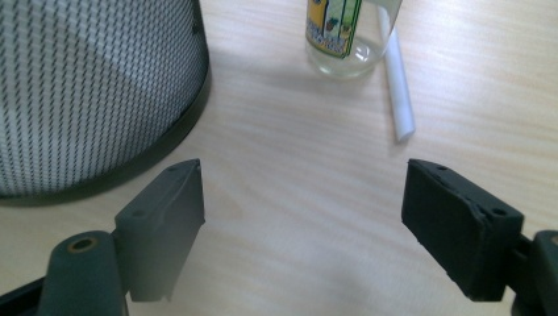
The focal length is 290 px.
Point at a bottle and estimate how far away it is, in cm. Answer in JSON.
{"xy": [345, 40], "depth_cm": 19.3}
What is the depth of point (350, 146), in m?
0.189
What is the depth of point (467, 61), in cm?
23.5
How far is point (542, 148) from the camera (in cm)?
18.7
